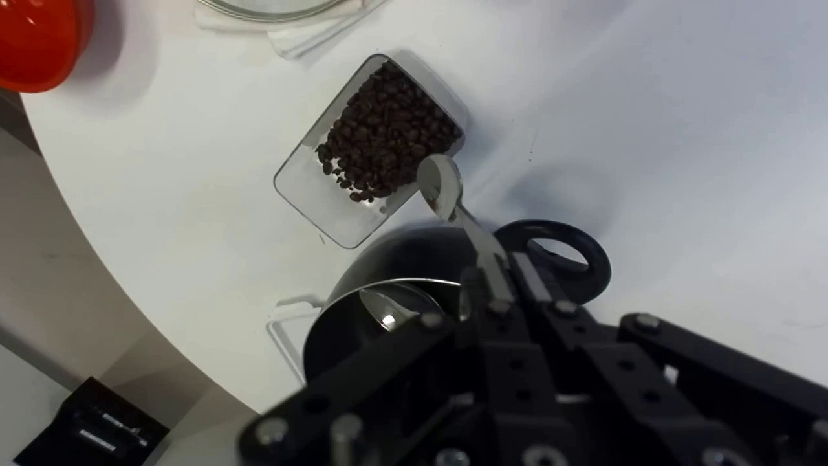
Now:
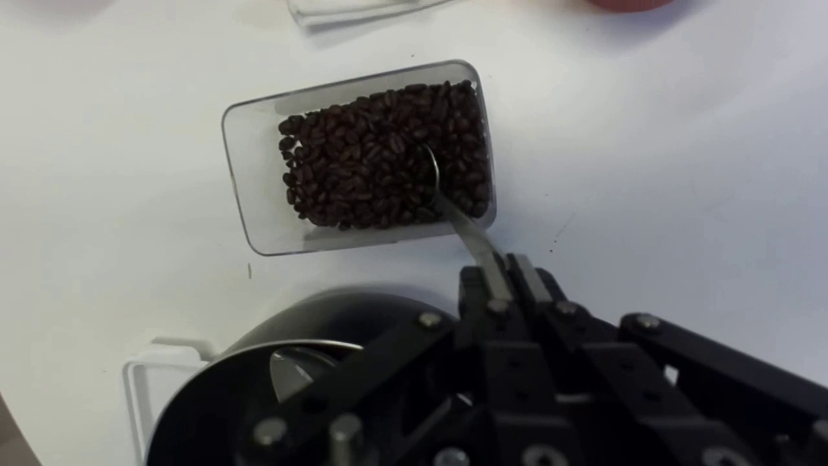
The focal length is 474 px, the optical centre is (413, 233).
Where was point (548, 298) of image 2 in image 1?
on the gripper
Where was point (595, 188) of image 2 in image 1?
[549, 105]
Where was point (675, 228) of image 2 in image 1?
[620, 116]
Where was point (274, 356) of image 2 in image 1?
[362, 292]
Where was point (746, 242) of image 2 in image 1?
[679, 110]
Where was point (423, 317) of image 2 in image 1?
on the gripper
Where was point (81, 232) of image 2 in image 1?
[200, 246]
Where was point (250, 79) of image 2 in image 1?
[268, 105]
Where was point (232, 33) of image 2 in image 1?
[242, 74]
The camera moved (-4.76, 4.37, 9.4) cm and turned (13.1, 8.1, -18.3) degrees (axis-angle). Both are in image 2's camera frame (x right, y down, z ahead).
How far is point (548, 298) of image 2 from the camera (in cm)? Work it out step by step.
Same point in image 1: it moves with the camera, so can't triangulate
Depth by eye: about 13.7 cm
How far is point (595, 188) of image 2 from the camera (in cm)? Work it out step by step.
Same point in image 1: (549, 105)
Lens distortion: small
With the camera's turn undone = (549, 105) rotated by (-13.1, -8.1, 18.3) degrees = (492, 253)
Parallax in x = 492 - 595 = -103 px
Pixels from centre = 492 - 413 = 79 px
Depth = (focal length * move right - pixels from centre * move ahead) / parallax = (474 * (-4.76) - 79 * 9.4) / (-103) = (-2256.24 - 742.6) / (-103) = -2998.84 / (-103) = 29.1 cm
